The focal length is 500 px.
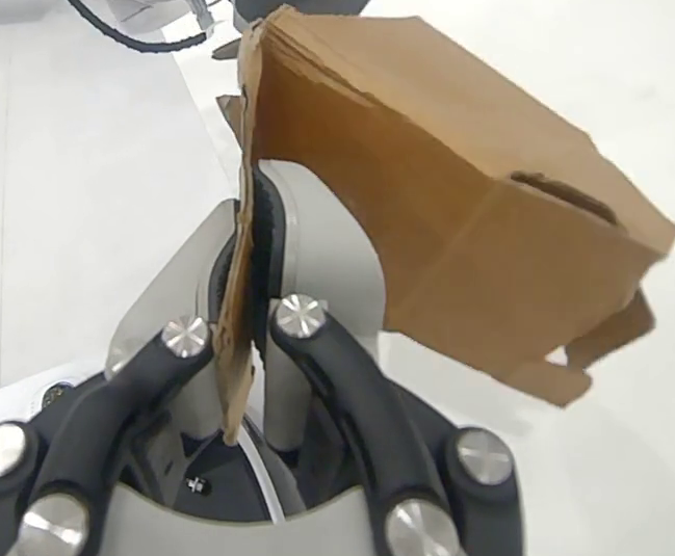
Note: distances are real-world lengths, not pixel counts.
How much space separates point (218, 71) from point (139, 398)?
17.70 inches

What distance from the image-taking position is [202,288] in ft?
0.31

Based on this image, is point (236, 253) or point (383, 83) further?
point (383, 83)

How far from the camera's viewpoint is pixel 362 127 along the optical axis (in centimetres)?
12.7

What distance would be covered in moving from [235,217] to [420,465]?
6.2 cm

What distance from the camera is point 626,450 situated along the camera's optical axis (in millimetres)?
285

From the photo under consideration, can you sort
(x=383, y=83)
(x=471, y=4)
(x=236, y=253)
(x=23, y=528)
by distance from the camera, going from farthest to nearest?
1. (x=471, y=4)
2. (x=383, y=83)
3. (x=236, y=253)
4. (x=23, y=528)

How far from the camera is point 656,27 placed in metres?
0.40

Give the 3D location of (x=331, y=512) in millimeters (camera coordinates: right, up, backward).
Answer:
(-1, -29, -68)

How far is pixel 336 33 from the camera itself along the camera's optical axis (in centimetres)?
12.8

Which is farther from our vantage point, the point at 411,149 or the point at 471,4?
the point at 471,4

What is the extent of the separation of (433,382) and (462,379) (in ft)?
0.05

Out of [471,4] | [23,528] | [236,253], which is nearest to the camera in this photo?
[23,528]

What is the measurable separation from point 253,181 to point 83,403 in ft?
0.19

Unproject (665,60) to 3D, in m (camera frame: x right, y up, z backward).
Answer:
(0.238, 0.159, -0.385)

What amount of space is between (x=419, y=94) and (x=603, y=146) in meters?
0.28

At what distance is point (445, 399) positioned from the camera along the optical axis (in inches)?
12.03

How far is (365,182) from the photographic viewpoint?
0.453 ft

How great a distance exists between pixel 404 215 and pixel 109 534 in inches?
4.07

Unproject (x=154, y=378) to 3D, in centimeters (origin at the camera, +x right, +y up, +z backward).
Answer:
(-2.7, -1.6, -7.7)

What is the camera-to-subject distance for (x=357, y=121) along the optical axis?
127mm

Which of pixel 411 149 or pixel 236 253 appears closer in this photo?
pixel 236 253

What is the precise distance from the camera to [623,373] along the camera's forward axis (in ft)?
0.98
